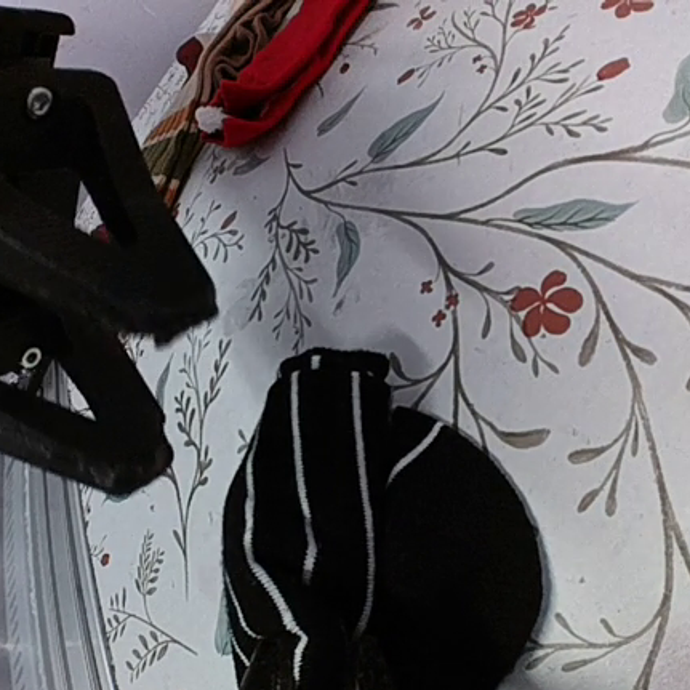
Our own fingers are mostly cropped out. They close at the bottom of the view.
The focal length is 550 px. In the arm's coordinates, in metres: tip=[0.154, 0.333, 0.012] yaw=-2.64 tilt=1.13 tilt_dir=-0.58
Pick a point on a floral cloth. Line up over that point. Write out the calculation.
Floral cloth: at (554, 204)
Where the gripper would land: (320, 659)
Offset right in the image ≈ 0.059 m
Offset up in the image ≈ 0.086 m
Image right, in the arm's axes = (cos(yaw), sin(yaw)) = (cos(-2.64), sin(-2.64)) = (-0.877, -0.481)
Image up, in the arm's axes = (-sin(yaw), cos(yaw)) = (0.481, -0.877)
Move = offset right × image right + offset up × image up = 0.059 × (-0.877, -0.481) + 0.086 × (0.481, -0.877) = (-0.010, -0.104) m
New position = tip + move = (0.154, 0.333) + (-0.010, -0.104) = (0.144, 0.229) m
Distance to move = √((-0.010)² + (-0.104)²) = 0.104 m
Already lined up (within 0.02 m)? 0.104 ≥ 0.02, so no
